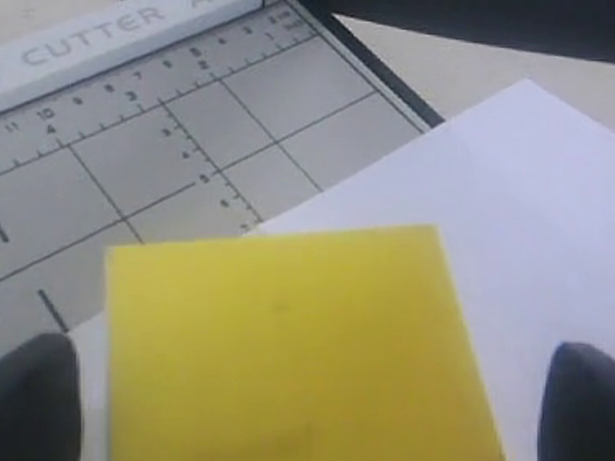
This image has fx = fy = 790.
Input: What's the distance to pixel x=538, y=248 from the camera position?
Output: ~22.1cm.
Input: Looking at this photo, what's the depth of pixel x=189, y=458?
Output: ~11.9cm.
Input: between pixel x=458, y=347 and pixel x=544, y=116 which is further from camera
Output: Pixel x=544, y=116.
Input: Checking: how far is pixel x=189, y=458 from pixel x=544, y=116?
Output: ~17.8cm.
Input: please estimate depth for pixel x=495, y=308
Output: ~20.8cm.
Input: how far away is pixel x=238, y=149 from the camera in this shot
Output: ~23.2cm.
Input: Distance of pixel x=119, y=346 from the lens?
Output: ~12.8cm.
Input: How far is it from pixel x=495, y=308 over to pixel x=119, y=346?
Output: ~11.2cm.
